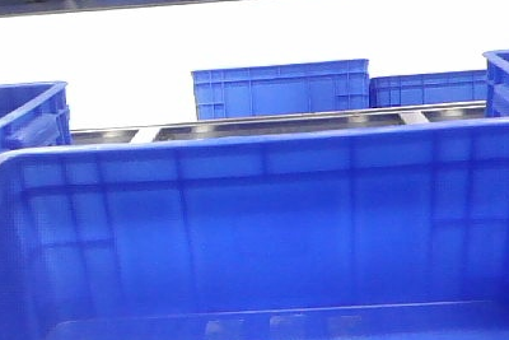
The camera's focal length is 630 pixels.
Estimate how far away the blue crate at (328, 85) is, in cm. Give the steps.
True size: about 41.8 cm
Edge pixels: (195, 95), (368, 83)
Apparent size = sqrt((368 - 195)^2 + (95 - 83)^2) = 173 px
Depth = focal length * true size / apparent size = 630 * 41.8 / 173 = 152.2 cm
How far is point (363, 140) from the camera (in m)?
0.489
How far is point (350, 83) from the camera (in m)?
1.507
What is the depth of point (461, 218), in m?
0.514
